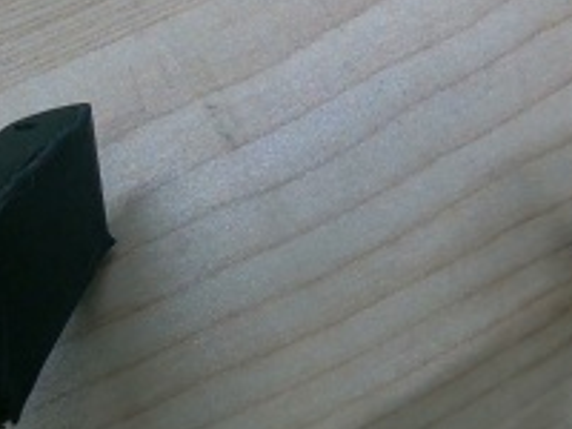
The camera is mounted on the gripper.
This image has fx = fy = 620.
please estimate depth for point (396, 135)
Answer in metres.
~0.111 metres
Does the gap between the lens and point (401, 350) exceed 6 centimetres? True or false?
true
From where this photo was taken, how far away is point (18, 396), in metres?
~0.073 metres
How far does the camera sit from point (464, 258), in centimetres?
~10.3 centimetres
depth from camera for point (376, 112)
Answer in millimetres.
~112 millimetres
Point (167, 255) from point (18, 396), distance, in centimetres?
~3.6 centimetres
